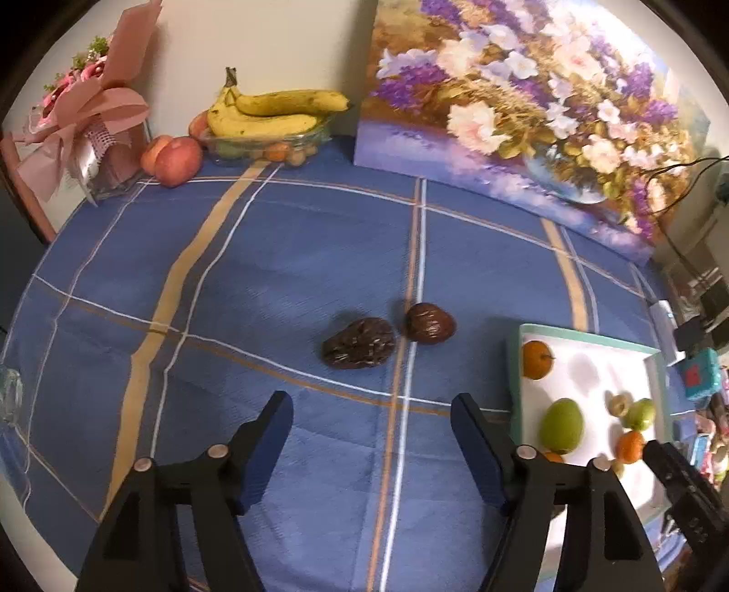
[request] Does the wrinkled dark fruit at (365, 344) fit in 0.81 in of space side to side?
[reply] No.
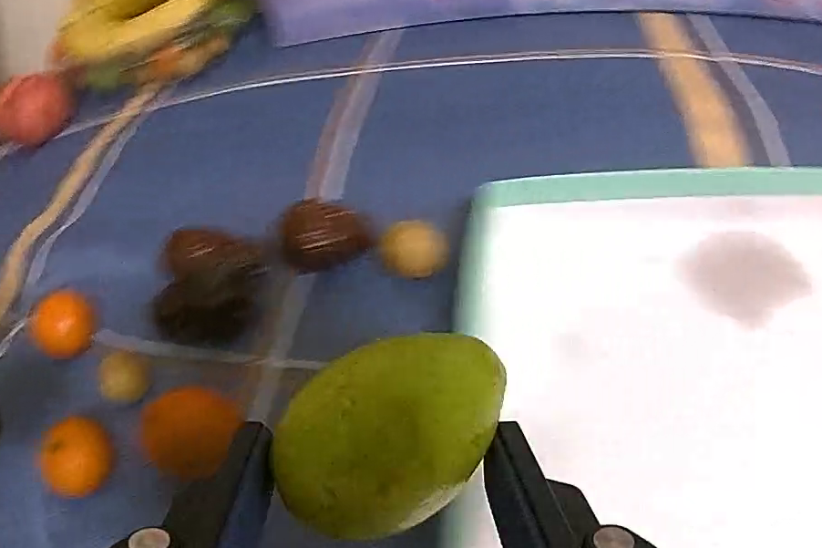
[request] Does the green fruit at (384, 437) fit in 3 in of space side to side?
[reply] Yes.
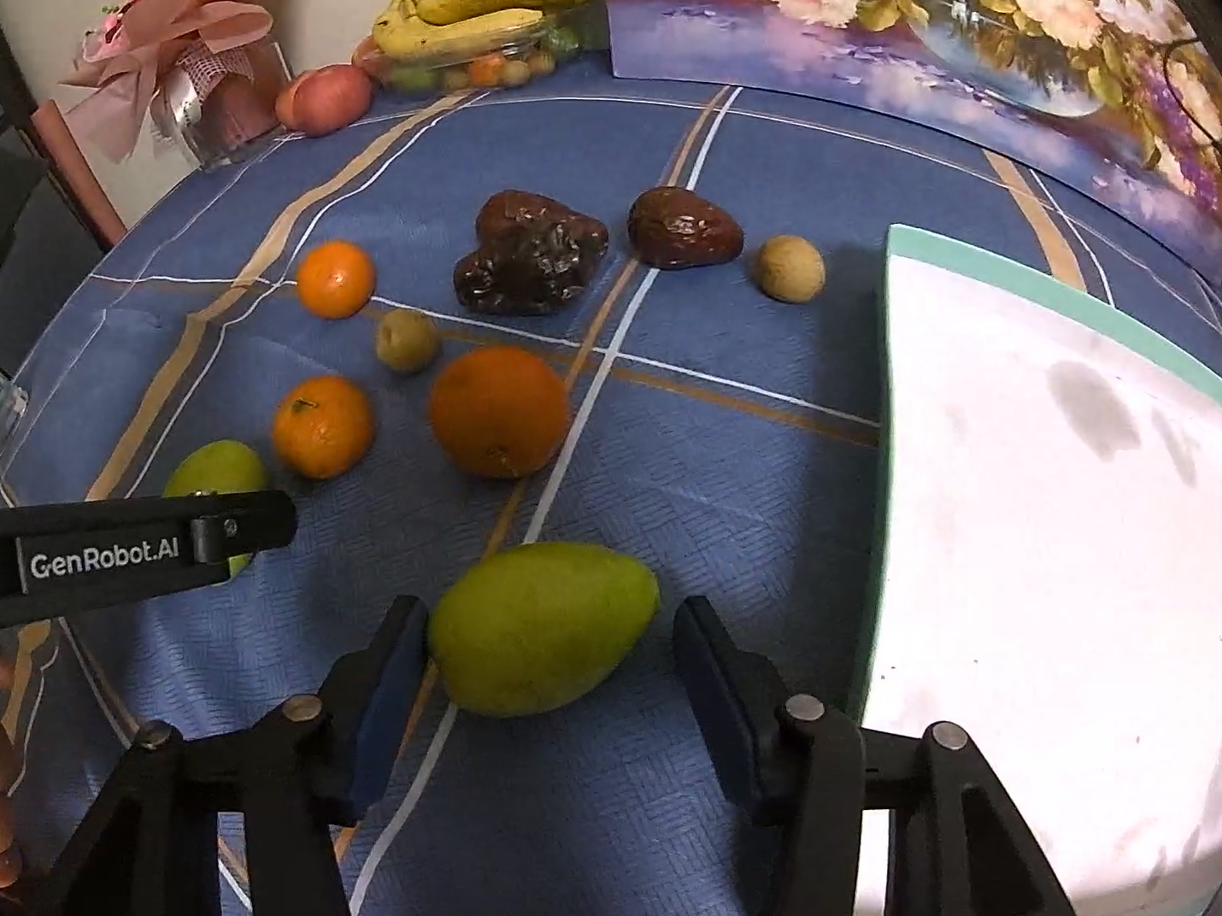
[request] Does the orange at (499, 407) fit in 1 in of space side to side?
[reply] No.
